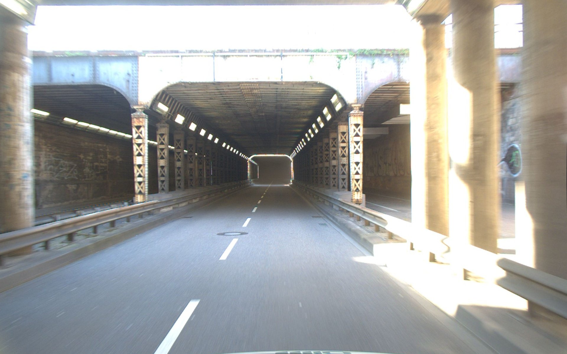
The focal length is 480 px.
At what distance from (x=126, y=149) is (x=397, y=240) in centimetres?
2870

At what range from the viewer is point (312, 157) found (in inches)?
1494

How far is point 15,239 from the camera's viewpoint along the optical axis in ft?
25.1

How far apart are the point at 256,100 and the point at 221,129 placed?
1301 centimetres

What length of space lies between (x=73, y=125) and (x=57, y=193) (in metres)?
3.58

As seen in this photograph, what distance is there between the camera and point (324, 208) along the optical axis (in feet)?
67.8

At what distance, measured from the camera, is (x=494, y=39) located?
6658mm

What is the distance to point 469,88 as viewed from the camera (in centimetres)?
672

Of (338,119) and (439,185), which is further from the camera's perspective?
(338,119)

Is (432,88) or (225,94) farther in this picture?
(225,94)

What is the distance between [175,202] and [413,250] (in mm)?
13655

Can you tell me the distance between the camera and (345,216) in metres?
16.1

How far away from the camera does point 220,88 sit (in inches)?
707

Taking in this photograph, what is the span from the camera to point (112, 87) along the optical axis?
1722cm

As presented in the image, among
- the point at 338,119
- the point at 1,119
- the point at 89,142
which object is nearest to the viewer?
the point at 1,119

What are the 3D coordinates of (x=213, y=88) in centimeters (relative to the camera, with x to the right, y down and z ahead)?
(-279, -308, 1786)

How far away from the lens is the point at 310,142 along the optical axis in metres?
39.0

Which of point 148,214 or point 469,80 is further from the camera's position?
point 148,214

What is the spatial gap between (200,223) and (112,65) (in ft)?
20.9

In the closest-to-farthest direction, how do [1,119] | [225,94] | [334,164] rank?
1. [1,119]
2. [225,94]
3. [334,164]

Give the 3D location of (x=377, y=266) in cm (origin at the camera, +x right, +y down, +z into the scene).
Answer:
(158, 156, 841)

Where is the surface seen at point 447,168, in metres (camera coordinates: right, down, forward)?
(2.91, -0.09, 8.72)

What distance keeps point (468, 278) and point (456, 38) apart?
3.27 meters
